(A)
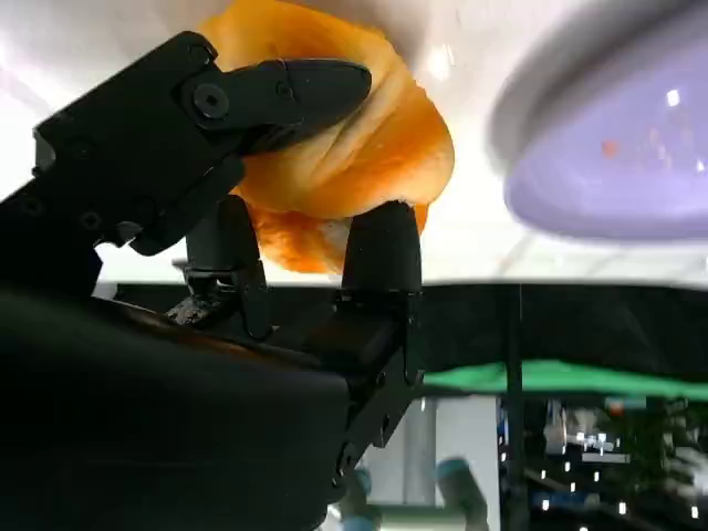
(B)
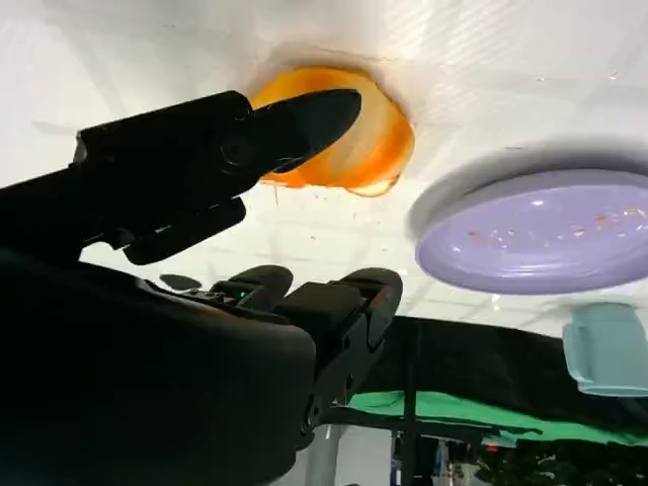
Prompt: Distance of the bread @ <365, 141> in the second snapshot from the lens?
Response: about 212 mm

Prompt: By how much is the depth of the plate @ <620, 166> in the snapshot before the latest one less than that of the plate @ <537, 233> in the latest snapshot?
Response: 114 mm

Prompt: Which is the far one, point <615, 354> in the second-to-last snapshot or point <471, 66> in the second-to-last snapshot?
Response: point <615, 354> in the second-to-last snapshot

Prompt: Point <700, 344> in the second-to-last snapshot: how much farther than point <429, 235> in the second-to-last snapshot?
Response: about 431 mm

